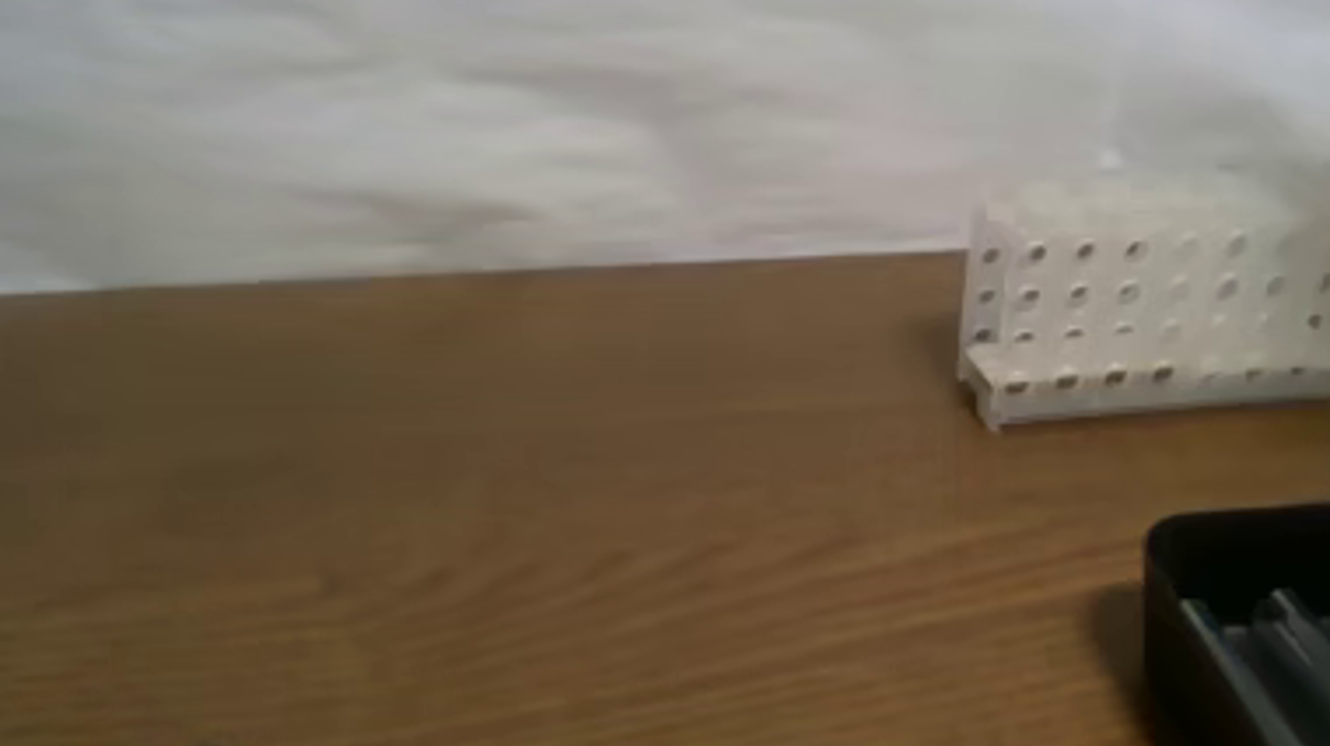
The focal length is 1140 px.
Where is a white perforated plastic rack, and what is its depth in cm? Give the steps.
Position in the image: (1163, 295)
Edge pixels: (1183, 182), (1200, 406)
Size in pixels = √((1200 - 1183)² + (406 - 182)²) = 225 px
Actual size ≈ 9.8 cm
Distance = focal length · actual size / size in pixels = 1140 · 9.8 / 225 = 49.7 cm
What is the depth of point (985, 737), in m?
0.333
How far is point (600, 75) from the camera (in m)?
0.569
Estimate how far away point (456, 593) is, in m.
0.383
